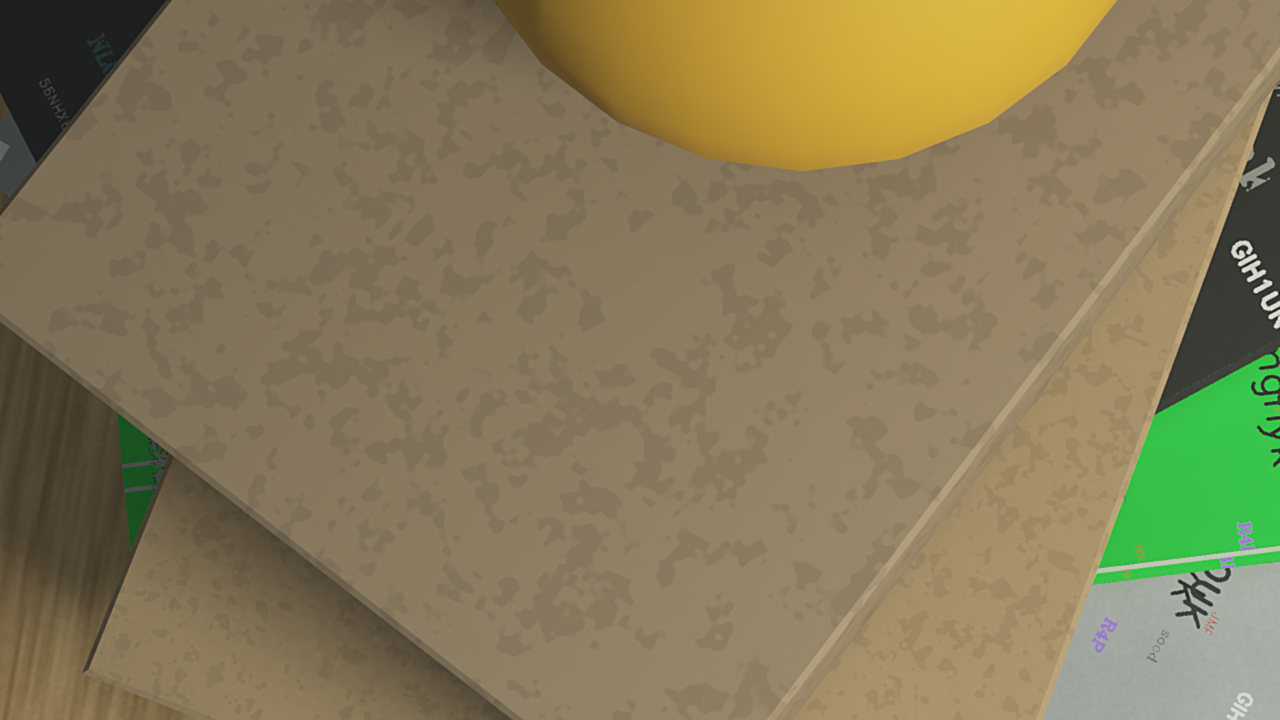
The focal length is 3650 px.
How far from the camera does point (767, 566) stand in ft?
1.414

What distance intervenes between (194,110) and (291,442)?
0.140 ft

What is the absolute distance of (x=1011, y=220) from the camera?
43.6 centimetres

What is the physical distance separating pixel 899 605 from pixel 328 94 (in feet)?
0.323

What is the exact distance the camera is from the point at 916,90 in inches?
15.15

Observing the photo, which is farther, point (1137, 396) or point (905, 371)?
point (1137, 396)

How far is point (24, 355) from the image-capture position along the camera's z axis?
22.90 inches

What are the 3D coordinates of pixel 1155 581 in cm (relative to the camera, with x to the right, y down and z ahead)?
(7.6, 3.3, 53.8)

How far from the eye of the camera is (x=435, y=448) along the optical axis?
436 mm

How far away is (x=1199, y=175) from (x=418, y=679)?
0.118 m

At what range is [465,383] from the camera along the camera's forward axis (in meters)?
0.436

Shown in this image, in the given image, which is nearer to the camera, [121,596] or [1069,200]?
[1069,200]

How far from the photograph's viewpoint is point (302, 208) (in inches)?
17.35

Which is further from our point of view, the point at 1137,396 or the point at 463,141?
the point at 1137,396

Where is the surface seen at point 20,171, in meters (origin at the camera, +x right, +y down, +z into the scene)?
(-0.094, -0.029, 0.557)

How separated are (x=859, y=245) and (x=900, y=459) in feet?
0.086

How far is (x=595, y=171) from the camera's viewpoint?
17.30 inches

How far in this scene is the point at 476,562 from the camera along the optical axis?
0.433 metres

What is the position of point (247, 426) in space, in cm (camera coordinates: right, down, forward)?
(-4.7, 0.8, 43.7)

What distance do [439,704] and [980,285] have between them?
0.091 metres

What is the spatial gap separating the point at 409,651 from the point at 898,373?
0.079m
